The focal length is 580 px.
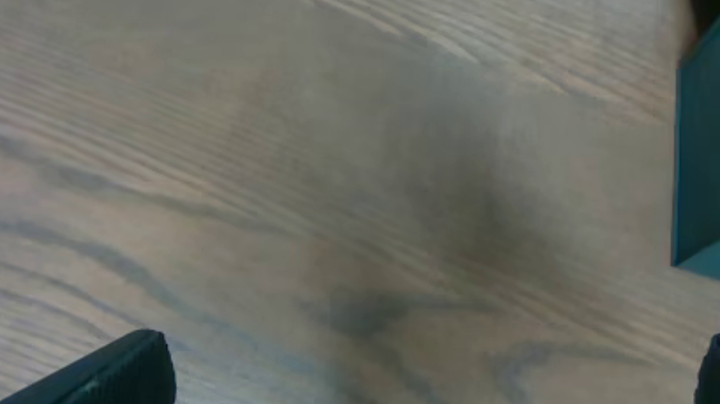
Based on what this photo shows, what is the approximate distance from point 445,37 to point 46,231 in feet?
0.987

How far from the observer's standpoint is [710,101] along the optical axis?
0.366 m

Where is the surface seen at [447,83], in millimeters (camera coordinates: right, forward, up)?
(66, 422, 89)

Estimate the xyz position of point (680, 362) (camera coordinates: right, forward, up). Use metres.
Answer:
(0.201, 0.343, -0.101)

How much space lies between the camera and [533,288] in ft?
1.183

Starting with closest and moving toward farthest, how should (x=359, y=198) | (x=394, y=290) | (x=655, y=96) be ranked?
(x=394, y=290)
(x=359, y=198)
(x=655, y=96)

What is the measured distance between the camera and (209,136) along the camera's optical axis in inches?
15.65

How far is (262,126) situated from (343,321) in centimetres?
14.6

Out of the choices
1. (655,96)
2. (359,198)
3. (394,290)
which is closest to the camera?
(394,290)

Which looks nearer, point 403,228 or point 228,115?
point 403,228

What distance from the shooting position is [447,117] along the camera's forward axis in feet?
1.347

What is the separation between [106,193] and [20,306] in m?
0.077

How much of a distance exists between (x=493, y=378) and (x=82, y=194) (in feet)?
0.904

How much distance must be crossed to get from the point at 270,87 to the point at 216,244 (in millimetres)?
120

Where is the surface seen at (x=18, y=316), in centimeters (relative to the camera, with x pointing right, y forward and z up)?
(-18.8, 34.9, -6.3)

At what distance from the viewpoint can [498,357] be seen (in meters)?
0.343

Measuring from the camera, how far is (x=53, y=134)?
1.295ft

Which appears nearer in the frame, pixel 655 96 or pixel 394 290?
pixel 394 290

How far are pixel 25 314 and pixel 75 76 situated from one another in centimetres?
16.2

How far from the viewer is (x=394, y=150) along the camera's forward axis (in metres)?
0.397

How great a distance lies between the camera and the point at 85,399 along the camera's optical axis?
8.0cm

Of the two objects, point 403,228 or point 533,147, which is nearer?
point 403,228

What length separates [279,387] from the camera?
1.100 ft
